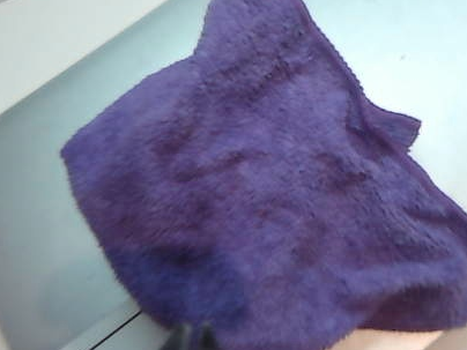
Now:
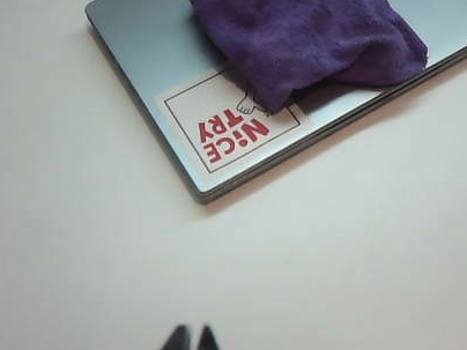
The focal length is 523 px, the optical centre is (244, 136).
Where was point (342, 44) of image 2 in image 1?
[354, 287]
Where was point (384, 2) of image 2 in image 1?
[421, 180]
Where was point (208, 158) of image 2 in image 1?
out of view
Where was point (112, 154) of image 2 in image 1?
out of view
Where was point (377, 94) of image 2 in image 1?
[422, 346]
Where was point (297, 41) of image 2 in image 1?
[270, 305]
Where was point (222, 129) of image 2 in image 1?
out of view
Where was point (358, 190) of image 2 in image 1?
out of view
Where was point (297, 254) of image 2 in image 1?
out of view
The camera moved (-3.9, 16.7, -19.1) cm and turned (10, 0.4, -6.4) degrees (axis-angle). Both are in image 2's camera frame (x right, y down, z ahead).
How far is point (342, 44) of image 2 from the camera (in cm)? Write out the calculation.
Same point in image 1: (354, 287)
Lens distortion: small
Without the rotation = (354, 287) rotated by (-10, -0.4, 6.4) degrees = (334, 404)
Disparity in y = 404 - 44 = 360 px
Pixels from centre = 404 - 136 = 268 px
Depth = (focal length * move down - pixels from centre * move ahead) / disparity = (523 * 16.7 - 268 * (-19.1)) / 360 = (8734.1 - (-5118.8)) / 360 = 13852.9 / 360 = 38.5 cm
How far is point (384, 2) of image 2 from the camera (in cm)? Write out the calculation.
Same point in image 1: (421, 180)
Lens distortion: small
Without the rotation = (421, 180) rotated by (-10, -0.4, 6.4) degrees = (411, 294)
Disparity in y = 294 - 2 = 292 px
Pixels from centre = 294 - 136 = 158 px
Depth = (focal length * move down - pixels from centre * move ahead) / disparity = (523 * 16.7 - 158 * (-19.1)) / 292 = (8734.1 - (-3017.8)) / 292 = 11751.9 / 292 = 40.2 cm
